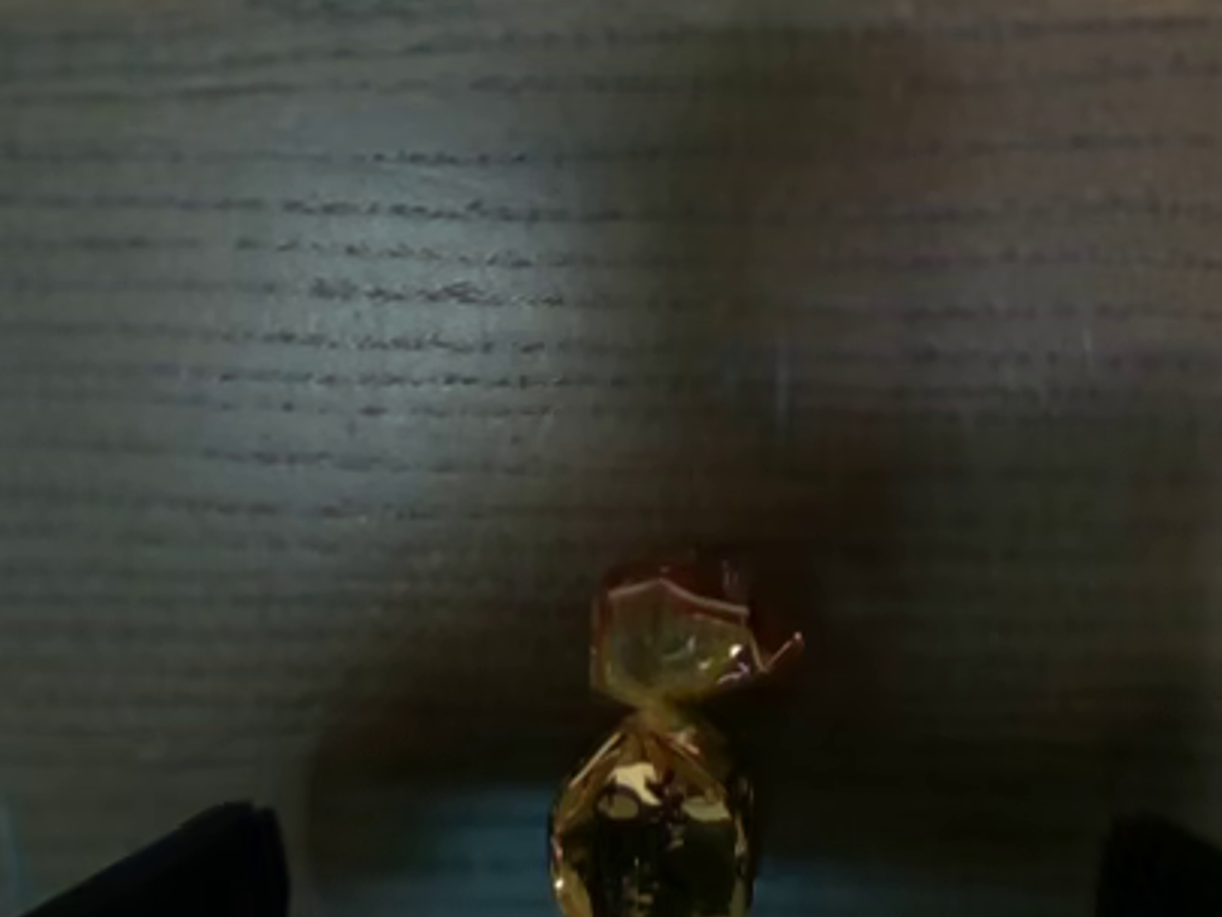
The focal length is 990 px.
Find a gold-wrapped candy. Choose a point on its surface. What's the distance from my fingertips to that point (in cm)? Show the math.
Where the fingertips would meet: at (705, 813), depth ≈ 9.9 cm
Gold-wrapped candy: at (651, 845), depth ≈ 9.3 cm
Forward = object depth − fingertip depth = 9.3 − 9.9 = -0.6 cm
Right of the fingertips ≈ -0.5 cm
Down from the fingertips ≈ 0.1 cm
Total distance = √(forward² + right² + down²) = √((-0.6)² + (-0.5)² + 0.1²) = 0.8 cm
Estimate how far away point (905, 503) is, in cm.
10.1
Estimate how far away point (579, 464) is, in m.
0.101
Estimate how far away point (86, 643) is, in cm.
10.5
